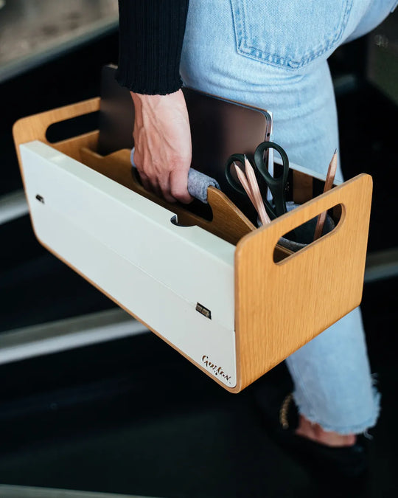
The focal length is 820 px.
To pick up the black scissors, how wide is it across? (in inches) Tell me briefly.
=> roughly 2.8 inches
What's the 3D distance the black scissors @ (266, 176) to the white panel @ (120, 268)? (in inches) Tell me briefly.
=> 9.8 inches or so.
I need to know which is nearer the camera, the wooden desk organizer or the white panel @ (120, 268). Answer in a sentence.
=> The wooden desk organizer is closest.
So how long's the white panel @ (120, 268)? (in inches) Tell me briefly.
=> Maybe 15.8 inches.
